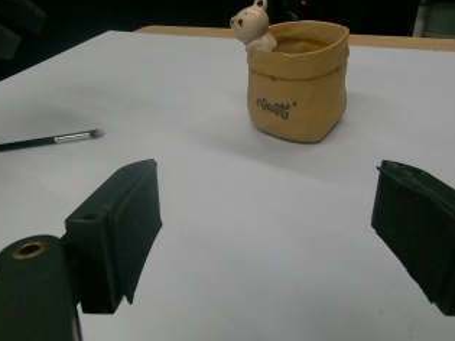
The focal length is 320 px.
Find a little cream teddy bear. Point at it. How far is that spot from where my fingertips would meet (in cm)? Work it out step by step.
Where the fingertips would meet: at (264, 185), depth ≈ 11.2 cm
Little cream teddy bear: at (249, 23), depth ≈ 22.5 cm
Ahead = object depth − fingertip depth = 22.5 − 11.2 = 11.3 cm
Right of the fingertips ≈ -0.2 cm
Down from the fingertips ≈ -10.9 cm
Total distance = √(ahead² + right² + down²) = √(11.3² + (-0.2)² + (-10.9)²) = 15.7 cm
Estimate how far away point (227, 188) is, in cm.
23.6
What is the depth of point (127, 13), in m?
0.789
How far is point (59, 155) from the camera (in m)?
0.310
